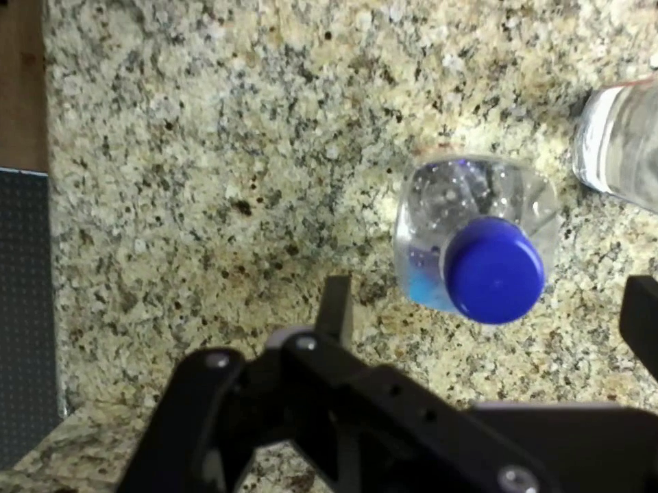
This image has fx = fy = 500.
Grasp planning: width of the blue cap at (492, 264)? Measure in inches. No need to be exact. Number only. 1
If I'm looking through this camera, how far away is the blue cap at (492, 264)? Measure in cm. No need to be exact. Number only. 15
